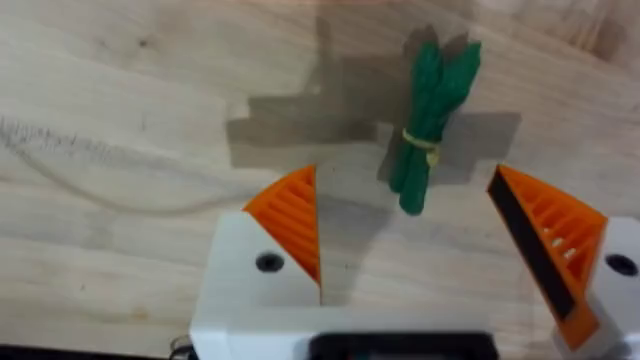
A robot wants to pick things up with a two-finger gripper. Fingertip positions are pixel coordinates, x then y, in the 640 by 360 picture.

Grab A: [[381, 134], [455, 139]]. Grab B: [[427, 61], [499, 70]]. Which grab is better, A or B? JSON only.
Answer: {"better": "A", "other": "finger_hits_object"}

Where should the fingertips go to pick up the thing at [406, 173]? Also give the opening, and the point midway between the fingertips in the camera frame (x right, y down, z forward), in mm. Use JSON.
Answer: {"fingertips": [[388, 121], [453, 134]], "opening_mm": 45, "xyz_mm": [65, -35, 226]}

